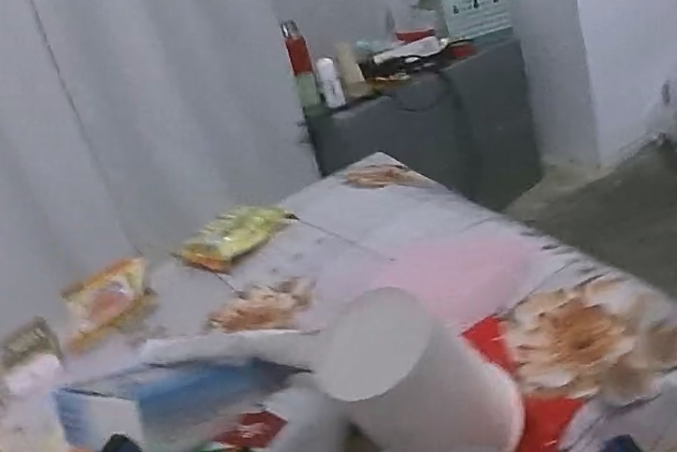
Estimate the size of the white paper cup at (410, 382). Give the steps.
Actual size: about 9.0 cm
Edge pixels: (335, 320), (489, 448)
Size in pixels = sqrt((489 - 335)^2 + (448 - 320)^2) = 200 px
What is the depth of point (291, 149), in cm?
120.0
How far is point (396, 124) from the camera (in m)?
1.16
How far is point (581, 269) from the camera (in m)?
0.39
